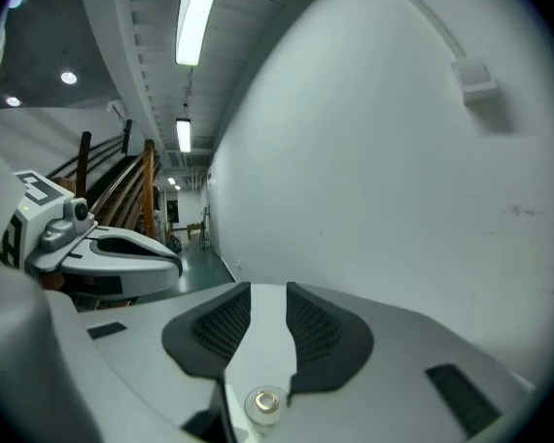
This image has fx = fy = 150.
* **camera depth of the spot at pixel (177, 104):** 140.5 cm
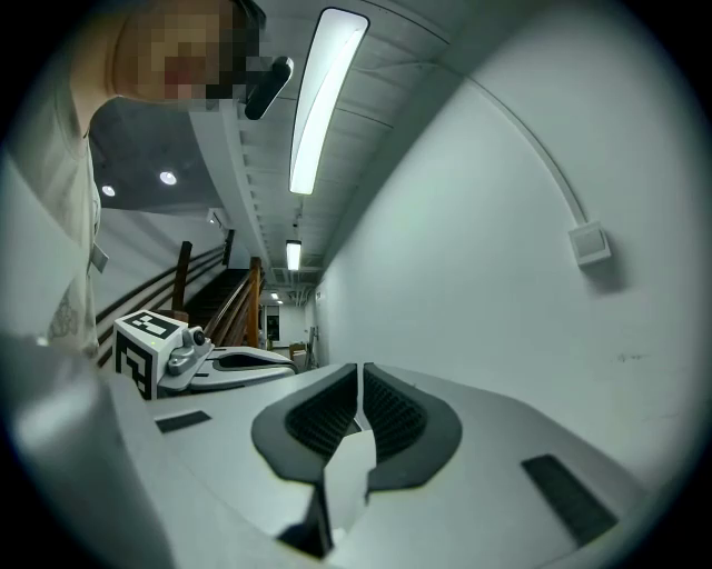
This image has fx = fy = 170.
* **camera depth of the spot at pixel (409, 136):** 80.9 cm
